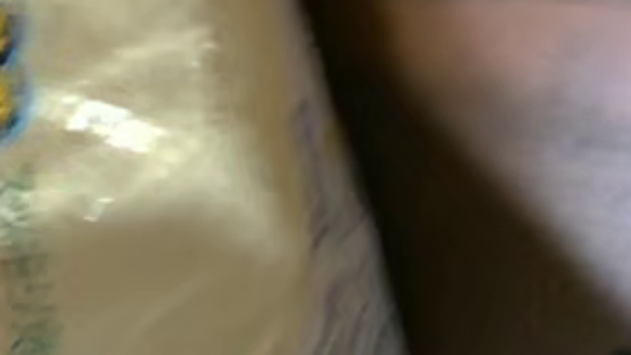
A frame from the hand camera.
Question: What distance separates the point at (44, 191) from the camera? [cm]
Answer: 9.2 centimeters

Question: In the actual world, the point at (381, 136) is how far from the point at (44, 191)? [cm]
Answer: 5.7 centimeters

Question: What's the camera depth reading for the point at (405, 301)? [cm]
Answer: 14.6 centimeters

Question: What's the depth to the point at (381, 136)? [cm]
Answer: 12.4 centimeters

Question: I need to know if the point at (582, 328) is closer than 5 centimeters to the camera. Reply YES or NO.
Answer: NO

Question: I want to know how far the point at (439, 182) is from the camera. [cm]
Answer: 12.0 centimeters

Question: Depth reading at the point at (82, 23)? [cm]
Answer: 9.1 centimeters

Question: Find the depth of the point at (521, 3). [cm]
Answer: 9.2 centimeters

